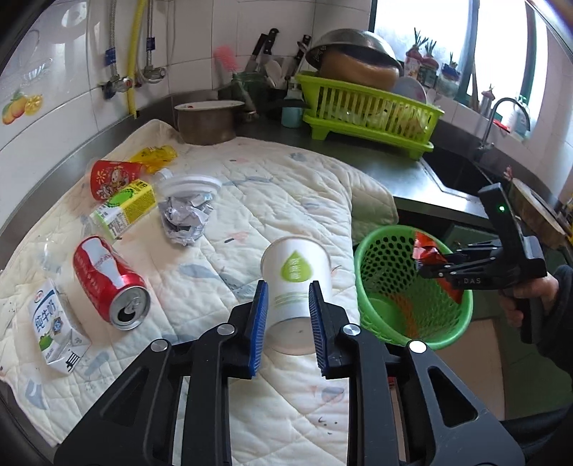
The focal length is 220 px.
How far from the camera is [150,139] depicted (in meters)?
0.470

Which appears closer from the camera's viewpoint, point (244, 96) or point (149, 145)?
point (149, 145)

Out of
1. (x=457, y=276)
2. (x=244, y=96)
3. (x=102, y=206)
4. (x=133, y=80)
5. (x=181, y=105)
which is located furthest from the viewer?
(x=244, y=96)

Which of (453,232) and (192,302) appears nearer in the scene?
(192,302)

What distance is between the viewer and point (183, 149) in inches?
18.54

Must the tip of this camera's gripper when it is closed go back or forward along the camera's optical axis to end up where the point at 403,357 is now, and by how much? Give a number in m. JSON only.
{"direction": "back", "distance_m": 0.068}

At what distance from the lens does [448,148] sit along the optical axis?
2.445 ft

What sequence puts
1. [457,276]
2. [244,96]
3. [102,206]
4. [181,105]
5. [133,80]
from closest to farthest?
1. [457,276]
2. [102,206]
3. [133,80]
4. [181,105]
5. [244,96]

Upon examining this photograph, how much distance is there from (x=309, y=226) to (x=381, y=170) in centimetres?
29.4

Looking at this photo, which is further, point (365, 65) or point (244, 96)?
point (244, 96)

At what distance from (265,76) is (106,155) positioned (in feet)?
1.749

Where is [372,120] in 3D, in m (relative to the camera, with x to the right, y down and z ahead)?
(0.223, -0.296, 0.506)

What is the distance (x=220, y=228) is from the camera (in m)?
0.294

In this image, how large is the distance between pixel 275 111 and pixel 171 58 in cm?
40.5

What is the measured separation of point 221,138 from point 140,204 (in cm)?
28.6

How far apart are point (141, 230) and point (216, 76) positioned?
21.24 inches

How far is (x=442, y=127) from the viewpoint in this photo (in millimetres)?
693

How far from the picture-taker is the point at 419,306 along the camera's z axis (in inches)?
18.32

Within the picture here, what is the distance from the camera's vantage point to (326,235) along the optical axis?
296 mm

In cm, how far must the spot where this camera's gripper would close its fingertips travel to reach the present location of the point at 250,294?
11.1

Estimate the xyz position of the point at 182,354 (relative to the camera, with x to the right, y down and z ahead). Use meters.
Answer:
(-0.039, 0.045, 0.065)

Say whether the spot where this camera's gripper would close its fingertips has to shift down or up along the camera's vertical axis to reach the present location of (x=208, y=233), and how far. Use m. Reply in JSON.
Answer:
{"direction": "up", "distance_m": 0.032}

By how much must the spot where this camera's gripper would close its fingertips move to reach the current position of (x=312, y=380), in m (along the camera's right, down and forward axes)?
(0.022, 0.100, 0.037)

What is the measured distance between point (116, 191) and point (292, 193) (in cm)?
31.7

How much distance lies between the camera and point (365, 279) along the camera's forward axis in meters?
0.516

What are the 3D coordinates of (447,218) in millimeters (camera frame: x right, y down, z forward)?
(392, -32, 440)

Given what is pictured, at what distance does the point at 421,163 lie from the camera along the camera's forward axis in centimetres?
55.8
